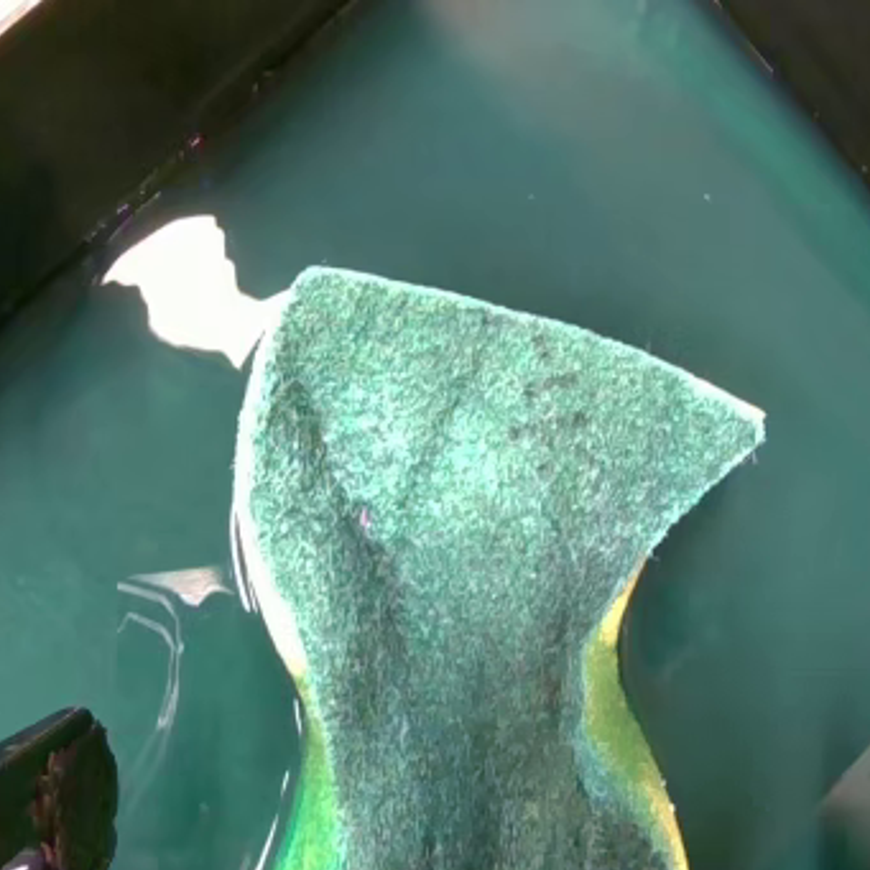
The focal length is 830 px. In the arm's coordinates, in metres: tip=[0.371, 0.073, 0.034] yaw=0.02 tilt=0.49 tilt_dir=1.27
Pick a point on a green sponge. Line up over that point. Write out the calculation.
Green sponge: pixel (473, 588)
Spot straight below the gripper: (500, 716)
Offset right in the image ≈ -0.004 m
Offset up in the image ≈ 0.017 m
Image right, in the arm's axes = (cos(yaw), sin(yaw)) = (cos(0.02), sin(0.02)) = (1.000, 0.020)
Image up, in the arm's axes = (-sin(yaw), cos(yaw)) = (-0.020, 1.000)
Move = offset right · image right + offset up · image up = -0.004 · (1.000, 0.020) + 0.017 · (-0.020, 1.000) = (-0.004, 0.017) m
Goal = tip + move = (0.371, 0.073) + (-0.004, 0.017) = (0.367, 0.090) m
Distance to move = √((-0.004)² + 0.017²) = 0.017 m
Already lined up (within 0.02 m)? 0.017 < 0.02, so yes
